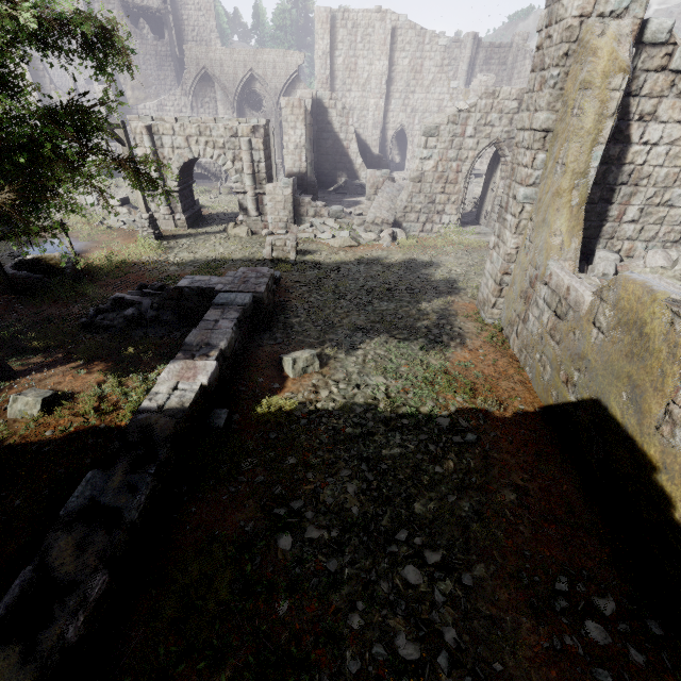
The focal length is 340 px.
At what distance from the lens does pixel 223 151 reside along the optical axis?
1622cm

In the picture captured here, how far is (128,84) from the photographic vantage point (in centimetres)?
3656

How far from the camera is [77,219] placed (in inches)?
690

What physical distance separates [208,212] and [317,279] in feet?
42.9

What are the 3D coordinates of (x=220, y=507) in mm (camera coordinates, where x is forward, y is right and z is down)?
(4930, -1733, 2411)

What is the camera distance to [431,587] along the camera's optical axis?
4.10m

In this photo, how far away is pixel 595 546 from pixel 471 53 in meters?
46.3

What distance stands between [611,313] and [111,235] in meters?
19.4

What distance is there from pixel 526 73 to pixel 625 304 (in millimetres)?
39203

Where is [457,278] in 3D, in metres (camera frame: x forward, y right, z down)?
(12.80, 4.38, -2.34)

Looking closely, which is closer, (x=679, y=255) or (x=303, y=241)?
(x=679, y=255)

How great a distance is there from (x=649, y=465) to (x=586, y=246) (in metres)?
6.43

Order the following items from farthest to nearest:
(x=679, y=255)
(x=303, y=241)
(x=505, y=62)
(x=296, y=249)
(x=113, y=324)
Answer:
(x=505, y=62)
(x=303, y=241)
(x=296, y=249)
(x=113, y=324)
(x=679, y=255)

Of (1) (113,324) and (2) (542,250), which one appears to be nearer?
(2) (542,250)

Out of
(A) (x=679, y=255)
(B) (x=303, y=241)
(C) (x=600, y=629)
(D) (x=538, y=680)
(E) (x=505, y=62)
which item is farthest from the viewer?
(E) (x=505, y=62)

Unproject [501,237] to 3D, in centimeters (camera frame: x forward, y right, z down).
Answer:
(906, 429, -273)

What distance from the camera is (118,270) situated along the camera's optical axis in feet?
42.8

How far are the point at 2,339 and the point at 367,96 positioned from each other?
33.3 metres

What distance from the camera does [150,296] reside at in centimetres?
984

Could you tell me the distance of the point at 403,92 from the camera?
30.6 metres

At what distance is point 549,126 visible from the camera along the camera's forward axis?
7176mm

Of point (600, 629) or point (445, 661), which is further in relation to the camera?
point (600, 629)

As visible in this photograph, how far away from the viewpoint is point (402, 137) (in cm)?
4053
